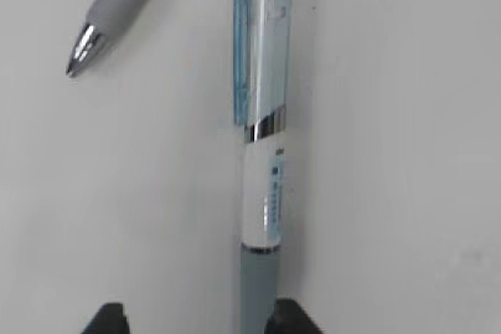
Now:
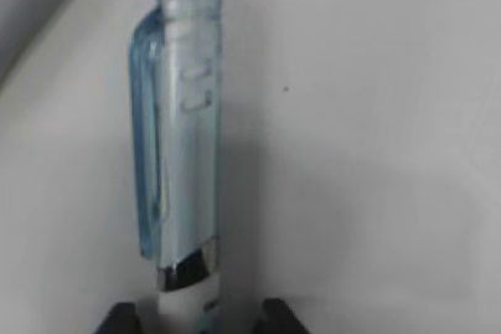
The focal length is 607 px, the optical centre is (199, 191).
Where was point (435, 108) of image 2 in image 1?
[412, 15]
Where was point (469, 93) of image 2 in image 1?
[433, 4]
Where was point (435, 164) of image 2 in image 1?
[415, 52]
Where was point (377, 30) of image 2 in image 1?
out of view
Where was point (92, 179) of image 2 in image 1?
[192, 77]
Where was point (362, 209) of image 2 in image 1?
[369, 86]
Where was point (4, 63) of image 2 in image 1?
[140, 1]
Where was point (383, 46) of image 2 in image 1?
out of view
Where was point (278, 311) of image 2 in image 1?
on the gripper
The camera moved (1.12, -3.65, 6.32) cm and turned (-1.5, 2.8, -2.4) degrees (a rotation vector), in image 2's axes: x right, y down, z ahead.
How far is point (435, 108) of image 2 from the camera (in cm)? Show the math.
Match in image 1: (412, 15)
Lens distortion: small
With the camera's turn undone = (412, 15) rotated by (1.5, -2.8, 2.4) degrees = (388, 9)
Disparity in y = 9 − 108 = -99 px
Pixels from centre = 9 − 191 = -182 px
Depth = (focal length × move down − pixels from centre × move ahead) ÷ disparity = (607 × (-3.65) − (-182) × 6.32) ÷ (-99) = (-2215.55 − (-1150.24)) ÷ (-99) = -1065.31 ÷ (-99) = 10.8 cm
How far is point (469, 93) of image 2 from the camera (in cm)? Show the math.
Match in image 1: (433, 4)
Lens distortion: small
With the camera's turn undone = (433, 4) rotated by (1.5, -2.8, 2.4) degrees = (409, -1)
Disparity in y = -1 − 93 = -94 px
Pixels from centre = -1 − 191 = -192 px
Depth = (focal length × move down − pixels from centre × move ahead) ÷ disparity = (607 × (-3.65) − (-192) × 6.32) ÷ (-94) = (-2215.55 − (-1213.44)) ÷ (-94) = -1002.11 ÷ (-94) = 10.7 cm
